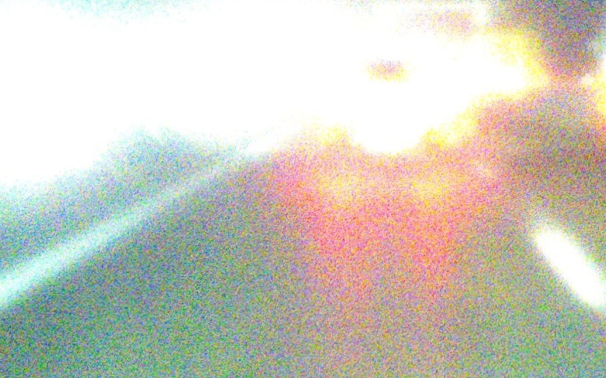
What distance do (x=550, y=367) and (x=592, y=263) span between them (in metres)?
6.27

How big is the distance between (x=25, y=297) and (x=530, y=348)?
439cm

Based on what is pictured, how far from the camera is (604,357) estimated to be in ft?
40.0

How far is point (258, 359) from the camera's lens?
494 inches

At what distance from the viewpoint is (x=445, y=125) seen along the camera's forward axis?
3301cm

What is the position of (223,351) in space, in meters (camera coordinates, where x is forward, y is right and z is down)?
(12.78, -0.41, 0.84)

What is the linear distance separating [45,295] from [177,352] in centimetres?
369

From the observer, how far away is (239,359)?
12.4 m

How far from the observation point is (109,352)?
43.4 ft

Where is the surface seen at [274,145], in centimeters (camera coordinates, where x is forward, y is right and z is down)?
(3308, -39, -59)

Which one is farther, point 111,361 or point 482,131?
point 482,131

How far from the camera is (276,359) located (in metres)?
12.6

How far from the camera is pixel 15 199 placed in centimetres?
2266

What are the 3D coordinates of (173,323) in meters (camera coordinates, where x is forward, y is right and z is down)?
(14.07, -0.74, 0.77)

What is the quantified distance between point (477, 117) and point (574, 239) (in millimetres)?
12321

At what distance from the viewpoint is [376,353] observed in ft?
42.0

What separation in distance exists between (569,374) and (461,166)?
20841mm

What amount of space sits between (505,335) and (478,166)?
19.4 meters

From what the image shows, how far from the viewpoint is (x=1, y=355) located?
12.8 metres
